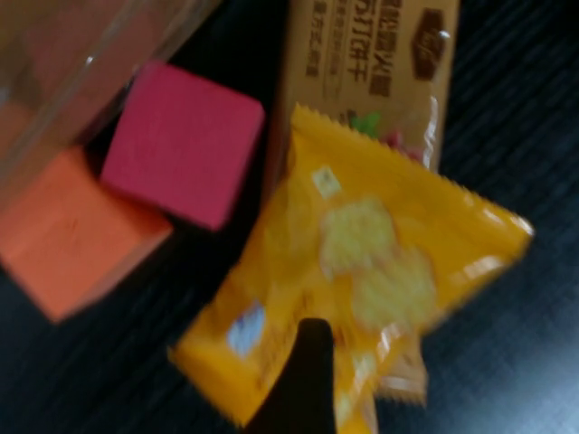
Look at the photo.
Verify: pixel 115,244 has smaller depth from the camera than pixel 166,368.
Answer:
Yes
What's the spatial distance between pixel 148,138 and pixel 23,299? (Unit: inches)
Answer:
That's roughly 3.4 inches.
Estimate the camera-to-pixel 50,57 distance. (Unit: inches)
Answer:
Somewhere near 4.5 inches.
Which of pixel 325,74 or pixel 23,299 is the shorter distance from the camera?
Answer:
Pixel 325,74, by the look of it.
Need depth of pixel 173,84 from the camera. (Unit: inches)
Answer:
6.3 inches or so.
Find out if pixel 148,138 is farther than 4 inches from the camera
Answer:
Yes
